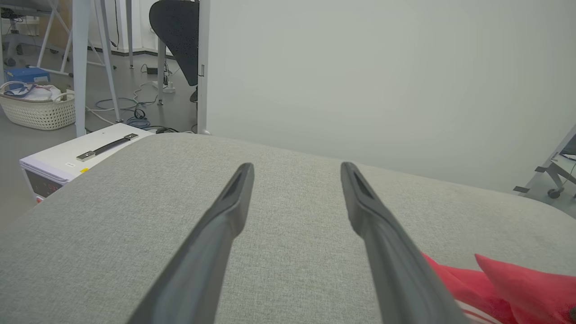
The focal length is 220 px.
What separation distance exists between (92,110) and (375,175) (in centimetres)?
159.1

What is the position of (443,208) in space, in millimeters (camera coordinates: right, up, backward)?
(281, -98, -390)

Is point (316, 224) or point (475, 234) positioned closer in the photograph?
point (316, 224)

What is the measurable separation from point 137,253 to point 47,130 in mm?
1253

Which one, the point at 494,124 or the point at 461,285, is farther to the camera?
the point at 494,124

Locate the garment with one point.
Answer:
(517, 279)

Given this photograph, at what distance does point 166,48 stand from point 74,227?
4.479ft

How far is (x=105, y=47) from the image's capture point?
1041 mm

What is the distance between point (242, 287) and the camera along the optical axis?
0.708 feet

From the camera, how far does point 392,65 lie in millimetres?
612

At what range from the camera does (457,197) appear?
1.462ft

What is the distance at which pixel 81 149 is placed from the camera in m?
0.656

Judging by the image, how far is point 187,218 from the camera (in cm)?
27.3

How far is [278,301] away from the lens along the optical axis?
0.693 feet

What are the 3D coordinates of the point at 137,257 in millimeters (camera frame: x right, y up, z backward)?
(-155, -107, -221)

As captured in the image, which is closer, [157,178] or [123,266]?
[123,266]

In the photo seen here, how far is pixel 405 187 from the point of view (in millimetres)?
433

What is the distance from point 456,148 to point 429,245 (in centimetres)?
56.7
